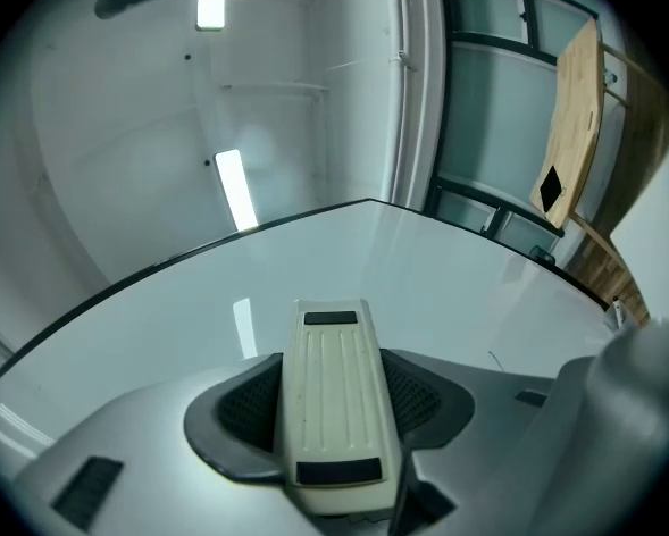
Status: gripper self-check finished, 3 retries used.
- what depth is point (x=266, y=161) at
Measure in m. Reply in plain English.
- The z-distance from the camera to point (x=266, y=161) is 1.75 m.
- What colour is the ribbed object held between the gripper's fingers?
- Cream or off-white
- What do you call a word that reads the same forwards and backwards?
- A word that reads the same both ways is called a palindrome.
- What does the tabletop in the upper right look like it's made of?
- Light wood
- Would you say point (x=385, y=273) or the eraser near (x=334, y=404) is farther from the camera? Reply in plain English.
- From the camera's viewpoint, the farther of point (x=385, y=273) and the eraser near (x=334, y=404) is point (x=385, y=273).
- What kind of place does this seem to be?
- An indoor room with a glossy whiteboard-like surface
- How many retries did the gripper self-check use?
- The gripper self-check used 3 retries.
